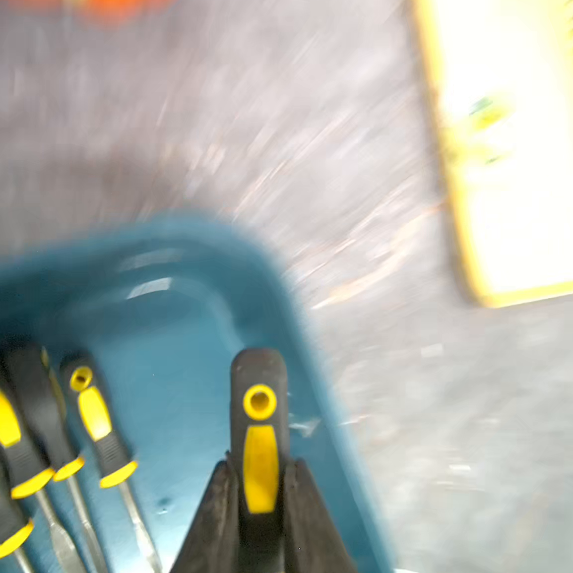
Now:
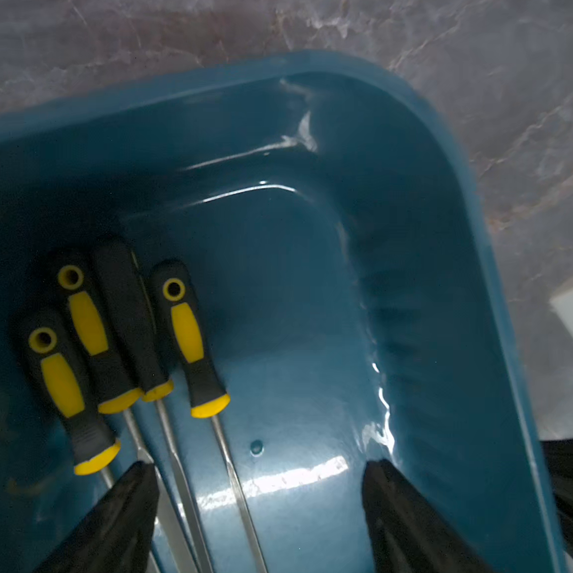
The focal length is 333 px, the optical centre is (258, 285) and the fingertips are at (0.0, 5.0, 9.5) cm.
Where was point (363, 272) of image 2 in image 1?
[241, 344]
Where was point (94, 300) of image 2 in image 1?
[7, 396]
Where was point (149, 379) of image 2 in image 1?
[60, 459]
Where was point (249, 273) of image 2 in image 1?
[150, 354]
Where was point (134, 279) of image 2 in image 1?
[44, 375]
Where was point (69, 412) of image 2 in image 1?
out of view
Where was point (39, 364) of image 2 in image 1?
out of view
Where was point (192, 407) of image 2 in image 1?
[101, 478]
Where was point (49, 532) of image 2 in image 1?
out of view
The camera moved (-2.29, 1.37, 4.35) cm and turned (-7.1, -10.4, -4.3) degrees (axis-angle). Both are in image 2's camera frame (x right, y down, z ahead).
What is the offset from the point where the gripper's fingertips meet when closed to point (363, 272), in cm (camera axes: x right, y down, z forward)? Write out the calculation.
In image 1: (241, 344)
Lens distortion: small
Corrected for the turn = (241, 344) rotated by (7.1, 10.4, 4.3) degrees = (299, 303)
Shift in x = 299 - 363 = -64 px
Pixels from centre = 299 - 258 = 41 px
Depth = (focal length × move right - pixels from centre × move ahead) / shift = (333 × (-2.29) - 41 × 4.35) / (-64) = (-762.57 - 178.35) / (-64) = -940.92 / (-64) = 14.7 cm
Right of the camera = (x - centre x) × depth / focal length = (363 - 258) × 14.7 / 333 = 4.6 cm
Down from the camera = (y - centre y) × depth / focal length = (272 - 285) × 14.7 / 333 = -0.6 cm
Offset = (right, down, depth) - fingertips = (4.6, -0.6, 14.7) - (0.0, 5.0, 9.5) = (4.6, -5.6, 5.2) cm
Between the fingers? no
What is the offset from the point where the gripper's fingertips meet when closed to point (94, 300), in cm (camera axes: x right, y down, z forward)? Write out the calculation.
In image 1: (7, 396)
Lens distortion: small, but non-square pixels can throw off triangulation
Depth by eye ≈ 12.4 cm
Right of the camera = (x - centre x) × depth / focal length = (94 - 258) × 12.4 / 333 = -6.1 cm
Down from the camera = (y - centre y) × depth / focal length = (300 - 285) × 12.4 / 333 = 0.6 cm
Offset = (right, down, depth) - fingertips = (-6.1, 0.6, 12.4) - (0.0, 5.0, 9.5) = (-6.1, -4.4, 2.9) cm
Between the fingers? no
